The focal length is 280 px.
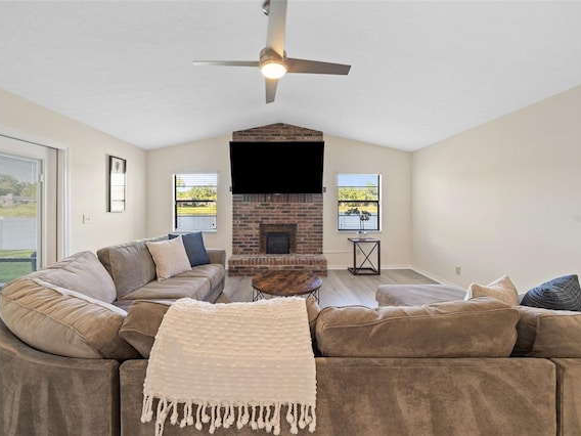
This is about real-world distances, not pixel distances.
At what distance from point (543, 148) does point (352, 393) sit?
334 cm

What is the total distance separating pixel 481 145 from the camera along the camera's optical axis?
381cm

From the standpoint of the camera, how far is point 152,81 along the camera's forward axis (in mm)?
2888

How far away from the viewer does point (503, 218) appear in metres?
3.43

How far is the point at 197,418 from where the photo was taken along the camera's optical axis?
34.2 inches

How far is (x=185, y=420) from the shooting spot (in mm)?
856

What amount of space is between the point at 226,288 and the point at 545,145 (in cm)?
427

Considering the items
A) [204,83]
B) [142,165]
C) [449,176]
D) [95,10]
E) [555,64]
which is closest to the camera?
[95,10]

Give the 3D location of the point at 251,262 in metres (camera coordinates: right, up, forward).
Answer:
(-0.74, -0.83, 5.11)

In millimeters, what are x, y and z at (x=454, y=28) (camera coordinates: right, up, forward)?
(1199, 1392, 2067)

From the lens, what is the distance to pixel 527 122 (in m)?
3.08

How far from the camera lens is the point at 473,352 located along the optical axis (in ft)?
3.21

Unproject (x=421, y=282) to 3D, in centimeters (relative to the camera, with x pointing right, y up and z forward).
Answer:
(219, -109, 471)

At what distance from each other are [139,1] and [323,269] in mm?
4427

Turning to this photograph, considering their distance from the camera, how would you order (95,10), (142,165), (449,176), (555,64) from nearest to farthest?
(95,10) → (555,64) → (449,176) → (142,165)

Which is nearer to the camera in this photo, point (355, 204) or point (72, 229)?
point (72, 229)

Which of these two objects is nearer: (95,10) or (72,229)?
(95,10)

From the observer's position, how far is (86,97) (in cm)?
300

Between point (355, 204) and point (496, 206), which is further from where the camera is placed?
point (355, 204)

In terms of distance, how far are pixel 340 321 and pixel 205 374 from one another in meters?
0.48

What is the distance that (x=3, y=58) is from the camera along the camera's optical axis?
7.00 ft

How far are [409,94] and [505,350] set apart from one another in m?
3.01

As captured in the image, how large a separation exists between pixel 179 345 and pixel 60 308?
53 centimetres
